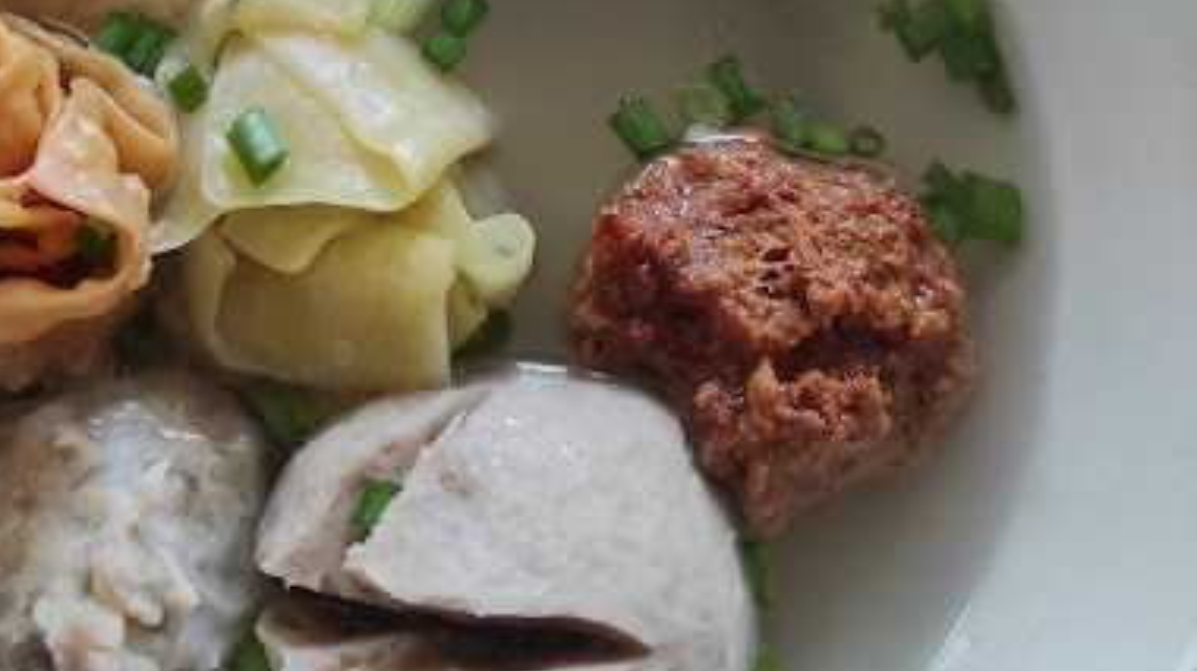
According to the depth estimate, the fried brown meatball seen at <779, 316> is 39 centimetres from the camera.
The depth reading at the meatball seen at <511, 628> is 38 centimetres.
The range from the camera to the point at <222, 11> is 41 centimetres.
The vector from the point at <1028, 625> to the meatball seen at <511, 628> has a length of 6 centimetres.
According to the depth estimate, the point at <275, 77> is 40 centimetres from the camera.
